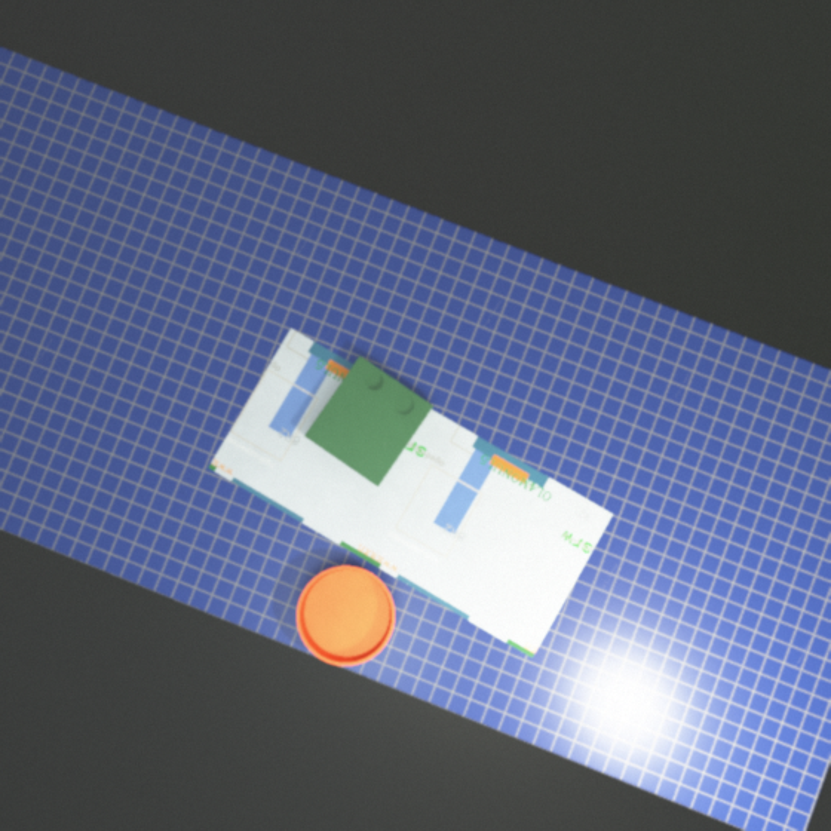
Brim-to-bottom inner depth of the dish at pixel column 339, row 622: 1.9 cm
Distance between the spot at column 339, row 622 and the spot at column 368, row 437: 25.1 cm
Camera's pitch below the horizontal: 86 deg
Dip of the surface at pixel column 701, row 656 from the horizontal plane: 0 deg
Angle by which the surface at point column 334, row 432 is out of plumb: 90 deg
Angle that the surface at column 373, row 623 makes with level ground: 0 deg
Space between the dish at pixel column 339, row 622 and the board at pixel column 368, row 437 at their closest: 10.9 cm
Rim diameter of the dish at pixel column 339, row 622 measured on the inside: 12.1 cm
